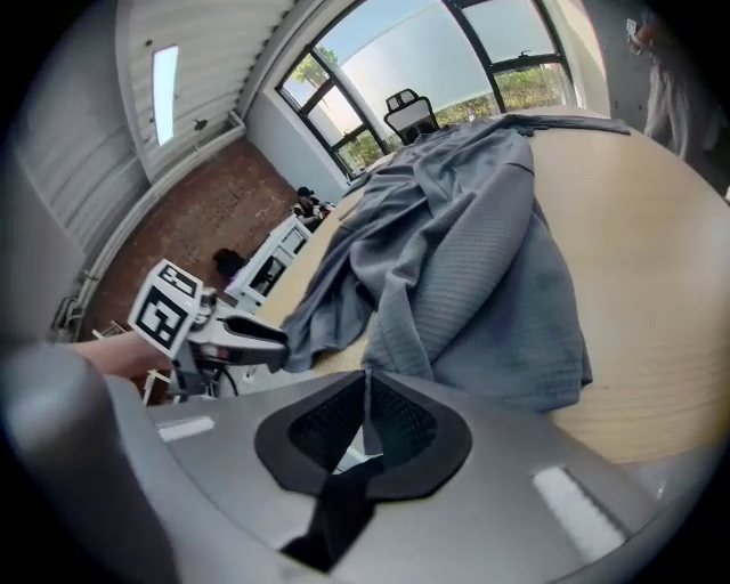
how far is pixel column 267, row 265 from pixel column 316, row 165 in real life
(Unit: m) 1.837 metres
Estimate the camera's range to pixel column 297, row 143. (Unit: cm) 215.2 centimetres
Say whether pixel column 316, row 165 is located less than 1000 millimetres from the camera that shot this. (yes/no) No
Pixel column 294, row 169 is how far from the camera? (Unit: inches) 104.0 inches
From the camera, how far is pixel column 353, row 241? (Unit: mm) 273 millimetres
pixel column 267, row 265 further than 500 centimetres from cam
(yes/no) No
